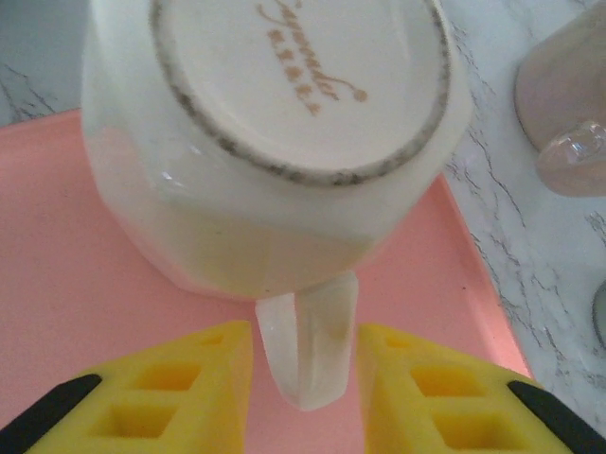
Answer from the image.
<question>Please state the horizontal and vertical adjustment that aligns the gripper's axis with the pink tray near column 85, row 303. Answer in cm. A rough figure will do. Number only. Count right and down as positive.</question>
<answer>(-8, 2)</answer>
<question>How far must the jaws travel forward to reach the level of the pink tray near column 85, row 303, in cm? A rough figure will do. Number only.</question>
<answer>4</answer>
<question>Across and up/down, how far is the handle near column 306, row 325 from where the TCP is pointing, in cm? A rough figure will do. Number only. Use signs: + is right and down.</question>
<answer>(0, -1)</answer>
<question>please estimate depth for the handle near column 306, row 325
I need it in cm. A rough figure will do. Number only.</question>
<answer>9</answer>
